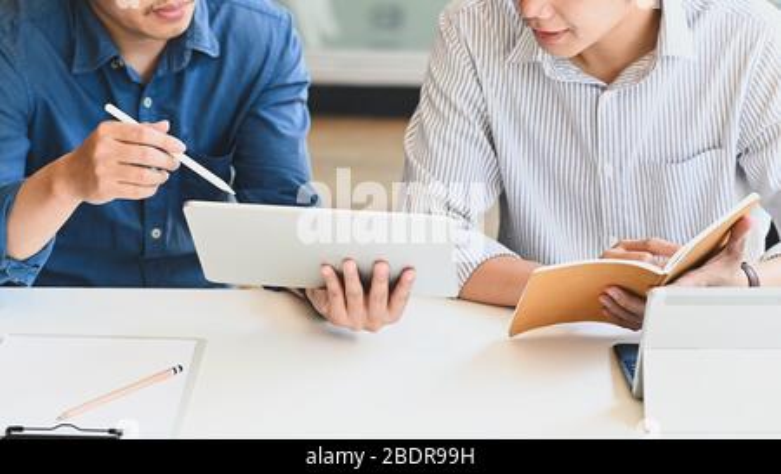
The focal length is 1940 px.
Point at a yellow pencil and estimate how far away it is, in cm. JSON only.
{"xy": [120, 393], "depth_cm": 174.3}
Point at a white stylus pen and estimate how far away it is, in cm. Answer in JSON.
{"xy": [179, 157], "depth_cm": 179.8}
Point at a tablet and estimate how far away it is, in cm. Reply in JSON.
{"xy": [320, 243], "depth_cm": 176.7}
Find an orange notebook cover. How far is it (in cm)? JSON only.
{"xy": [601, 275], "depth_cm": 177.5}
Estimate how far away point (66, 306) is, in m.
1.910
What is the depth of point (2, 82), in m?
2.022
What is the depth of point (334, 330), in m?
1.865
